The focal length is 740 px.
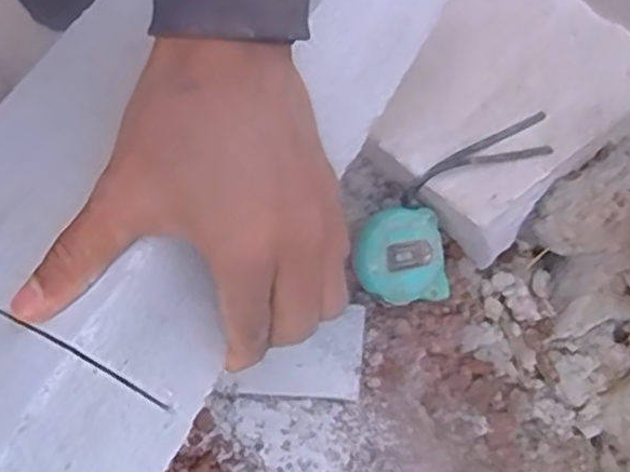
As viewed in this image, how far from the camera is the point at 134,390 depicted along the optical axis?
0.282m

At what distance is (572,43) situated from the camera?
558mm

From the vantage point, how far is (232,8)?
9.95 inches

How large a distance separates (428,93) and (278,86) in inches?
11.27

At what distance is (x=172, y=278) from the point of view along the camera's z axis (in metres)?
0.285

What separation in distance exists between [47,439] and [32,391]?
1.7 cm

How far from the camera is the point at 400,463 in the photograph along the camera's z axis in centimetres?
54.6

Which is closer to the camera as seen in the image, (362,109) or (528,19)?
(362,109)

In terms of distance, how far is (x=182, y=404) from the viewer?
0.303 metres

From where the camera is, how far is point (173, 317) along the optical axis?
0.290 m

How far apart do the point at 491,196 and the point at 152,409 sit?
1.030 feet

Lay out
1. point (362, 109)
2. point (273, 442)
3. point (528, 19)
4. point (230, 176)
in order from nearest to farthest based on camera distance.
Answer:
point (230, 176), point (362, 109), point (273, 442), point (528, 19)

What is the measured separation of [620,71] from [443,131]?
5.71 inches

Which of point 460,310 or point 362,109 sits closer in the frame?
point 362,109

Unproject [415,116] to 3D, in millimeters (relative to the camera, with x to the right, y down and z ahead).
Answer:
(72, -87, 533)

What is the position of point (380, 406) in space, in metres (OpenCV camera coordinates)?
(0.047, 0.122, 0.537)

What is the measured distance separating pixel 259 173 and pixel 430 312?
1.082 feet

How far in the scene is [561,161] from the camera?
21.09 inches

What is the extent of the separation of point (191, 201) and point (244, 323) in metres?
0.059

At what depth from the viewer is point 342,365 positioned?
520mm

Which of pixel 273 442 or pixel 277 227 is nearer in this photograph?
pixel 277 227

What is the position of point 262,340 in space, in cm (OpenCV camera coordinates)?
(-2.2, 4.3, 30.7)

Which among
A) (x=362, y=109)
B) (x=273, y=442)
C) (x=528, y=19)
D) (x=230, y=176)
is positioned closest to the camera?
(x=230, y=176)
